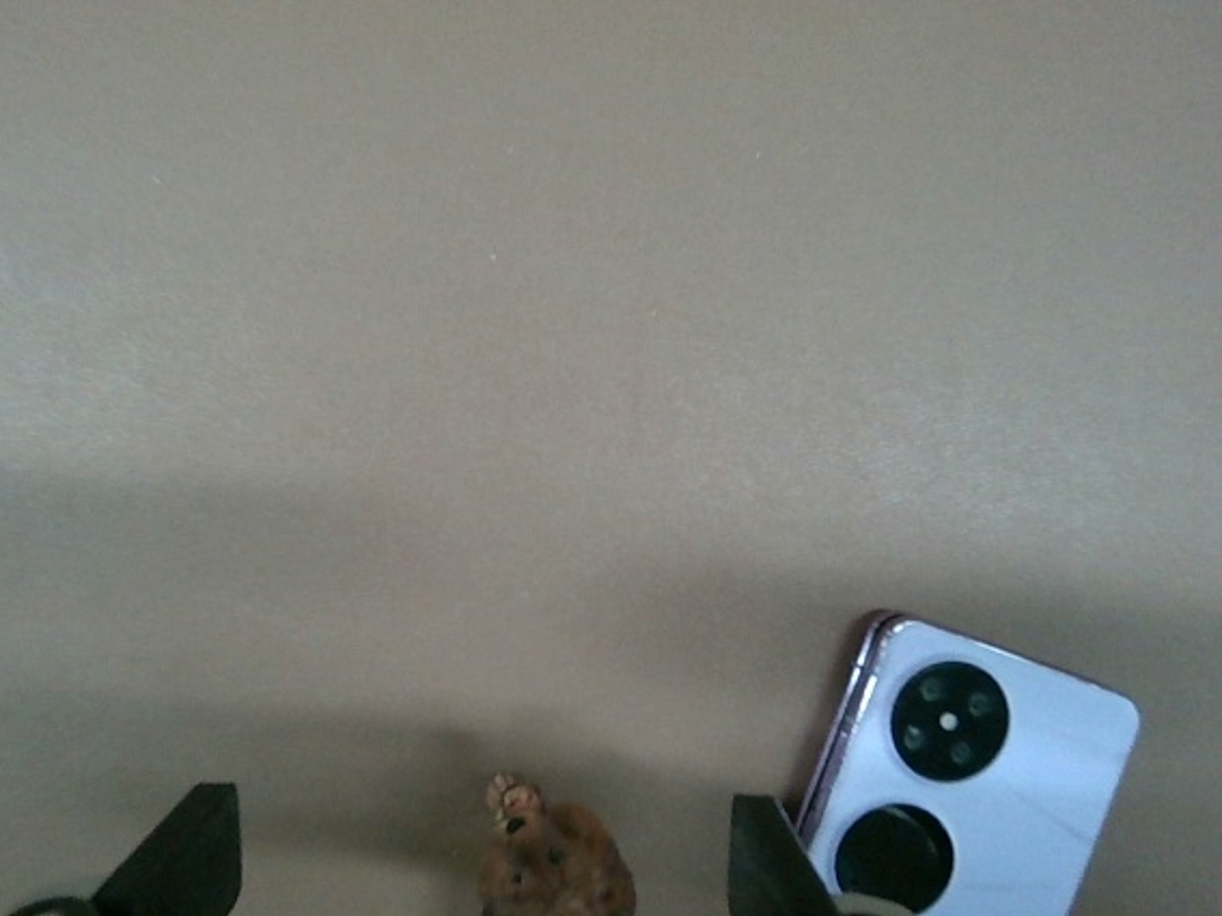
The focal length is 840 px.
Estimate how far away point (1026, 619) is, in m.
0.227
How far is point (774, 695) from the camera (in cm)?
22.5
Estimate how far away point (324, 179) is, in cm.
21.7
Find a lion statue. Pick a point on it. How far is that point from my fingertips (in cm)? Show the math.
Where the fingertips would meet: at (486, 842), depth ≈ 16.4 cm
Lion statue: at (554, 906), depth ≈ 15.6 cm
Ahead = object depth − fingertip depth = 15.6 − 16.4 = -0.8 cm
Right of the fingertips ≈ 1.3 cm
Down from the fingertips ≈ 0.9 cm
Distance = √(ahead² + right² + down²) = √((-0.8)² + 1.3² + 0.9²) = 1.8 cm
